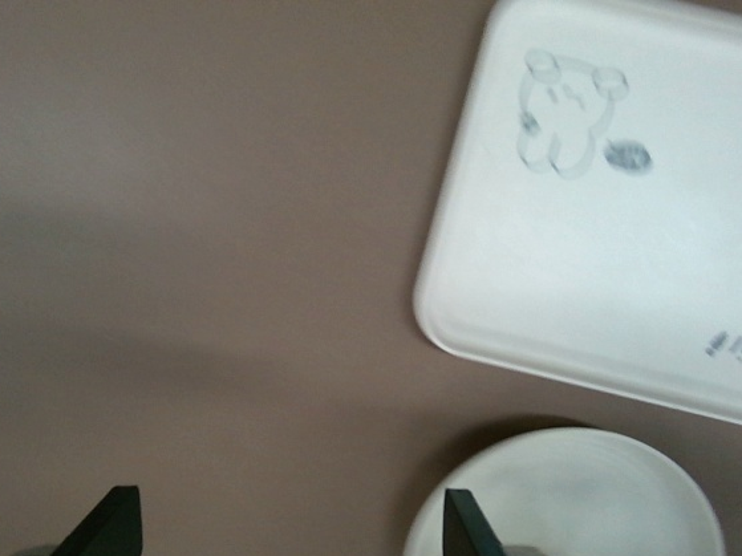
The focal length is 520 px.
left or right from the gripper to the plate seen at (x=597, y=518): right
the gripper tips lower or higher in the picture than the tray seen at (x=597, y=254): lower
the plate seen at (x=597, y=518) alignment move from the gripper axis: right: 7 inches, down: 3 inches
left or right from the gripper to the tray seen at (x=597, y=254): right
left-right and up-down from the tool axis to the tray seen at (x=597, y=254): right: 7 inches, up: 4 inches
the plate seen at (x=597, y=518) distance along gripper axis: 6 inches
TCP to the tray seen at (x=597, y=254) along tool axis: 6 inches
